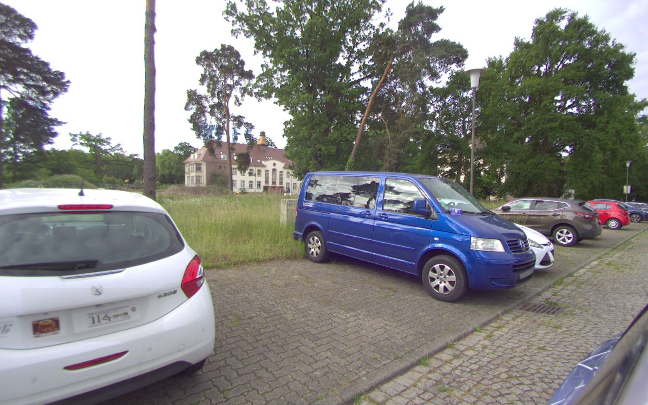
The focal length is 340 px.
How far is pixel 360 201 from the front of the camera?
6467 millimetres

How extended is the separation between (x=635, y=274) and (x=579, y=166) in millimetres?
45343

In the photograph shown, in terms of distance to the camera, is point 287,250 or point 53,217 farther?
point 287,250

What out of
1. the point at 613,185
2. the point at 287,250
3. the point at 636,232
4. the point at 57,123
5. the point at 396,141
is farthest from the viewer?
the point at 613,185

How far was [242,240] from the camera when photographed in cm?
870

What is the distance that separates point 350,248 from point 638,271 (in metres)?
6.53

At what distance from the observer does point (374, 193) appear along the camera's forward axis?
239 inches

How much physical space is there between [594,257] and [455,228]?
6.79 m

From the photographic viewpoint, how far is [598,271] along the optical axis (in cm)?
737

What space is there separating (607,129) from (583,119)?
3.56m

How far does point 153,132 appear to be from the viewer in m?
14.1

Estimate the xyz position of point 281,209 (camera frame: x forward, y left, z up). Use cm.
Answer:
(861, 99, -27)

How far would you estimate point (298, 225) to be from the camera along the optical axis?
7776 millimetres

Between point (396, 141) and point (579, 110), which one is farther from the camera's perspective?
point (579, 110)

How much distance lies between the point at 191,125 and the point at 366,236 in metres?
46.2

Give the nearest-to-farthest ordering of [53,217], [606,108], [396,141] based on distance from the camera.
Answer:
[53,217]
[396,141]
[606,108]

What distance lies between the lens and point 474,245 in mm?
4823

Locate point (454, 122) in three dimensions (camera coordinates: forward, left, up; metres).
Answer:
(47.42, -19.02, 10.36)

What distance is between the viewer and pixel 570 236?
11.3 m

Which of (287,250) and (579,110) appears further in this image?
(579,110)

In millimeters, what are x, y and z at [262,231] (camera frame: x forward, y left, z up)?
(8679, 1490, -824)

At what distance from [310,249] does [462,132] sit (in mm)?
36916

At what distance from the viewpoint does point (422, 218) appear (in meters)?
5.36
